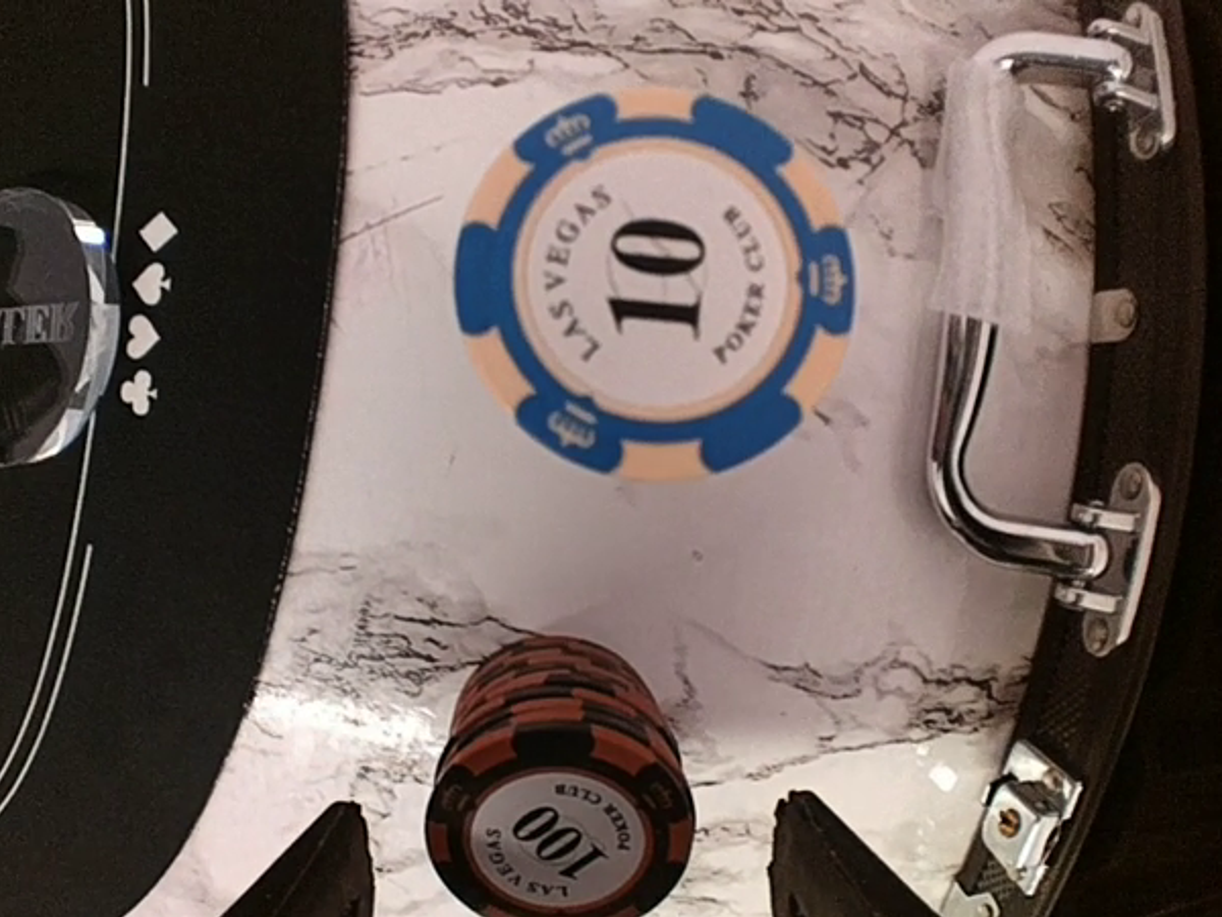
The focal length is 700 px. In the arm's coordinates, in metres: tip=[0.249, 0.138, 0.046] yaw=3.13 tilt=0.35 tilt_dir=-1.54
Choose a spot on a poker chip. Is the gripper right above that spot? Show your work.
Poker chip: pixel (656, 255)
Spot straight below the gripper: (573, 839)
Error right in the picture ≈ 0.009 m
Error up in the picture ≈ 0.077 m
Picture right, in the arm's axes = (cos(yaw), sin(yaw)) = (cos(3.13), sin(3.13)) = (-1.000, 0.012)
Picture up, in the arm's axes = (-sin(yaw), cos(yaw)) = (-0.012, -1.000)
Move = error right * picture right + error up * picture up = 0.009 * (-1.000, 0.012) + 0.077 * (-0.012, -1.000) = (-0.010, -0.077) m
Target = tip + move = (0.249, 0.138) + (-0.010, -0.077) = (0.239, 0.061) m
Length of the move = sqrt((-0.010)^2 + (-0.077)^2) = 0.078 m
Lined up (within 0.02 m)? 0.078 >= 0.02, so no
